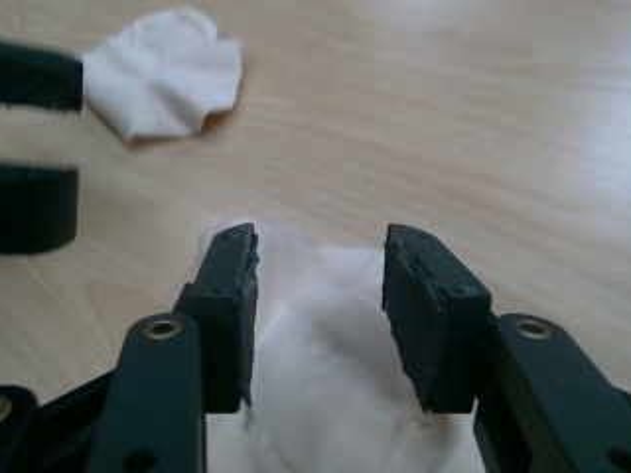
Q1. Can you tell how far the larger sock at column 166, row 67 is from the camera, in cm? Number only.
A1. 23.3

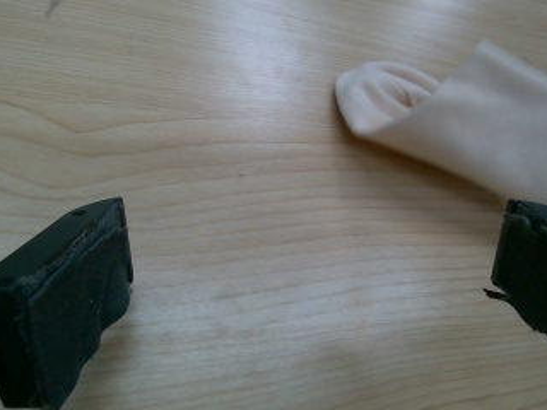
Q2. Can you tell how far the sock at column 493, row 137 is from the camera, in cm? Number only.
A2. 14.7

